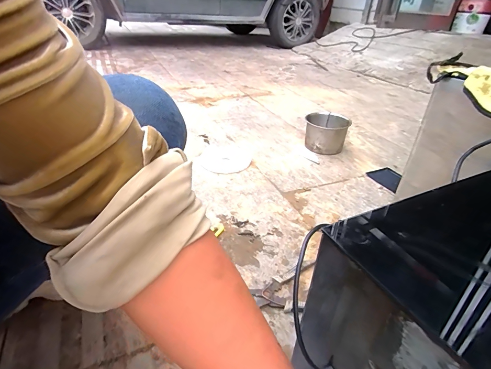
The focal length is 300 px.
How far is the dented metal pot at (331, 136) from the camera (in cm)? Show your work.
Opposite edges: (306, 123), (351, 123)
Actual size ~ 16.7 cm
Size in pixels = 351 - 306 = 45 px
Distance = focal length * actual size / size in pixels = 300 * 16.7 / 45 = 111.3 cm
